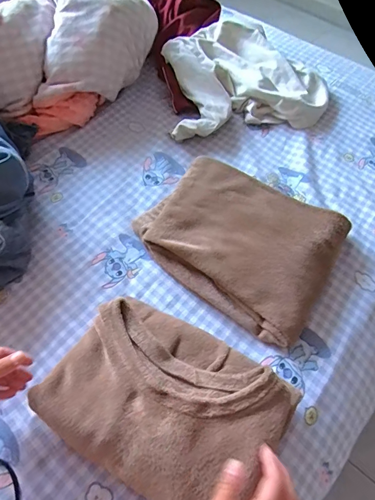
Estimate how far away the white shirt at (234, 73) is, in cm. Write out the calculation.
Opposite edges: (177, 82), (325, 82)
Real size ~ 37.0 cm
Size in the image = 325 - 177 = 148 px
Focal length ~ 380 px
Depth = focal length * real size / size in the image = 380 * 37.0 / 148 = 95.0 cm
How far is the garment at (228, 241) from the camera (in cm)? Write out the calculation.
Opposite edges: (133, 222), (311, 312)
Real size ~ 36.6 cm
Size in the image = sqrt((311 - 133)**2 + (312 - 222)**2) = 199 px
Depth = focal length * real size / size in the image = 380 * 36.6 / 199 = 69.9 cm
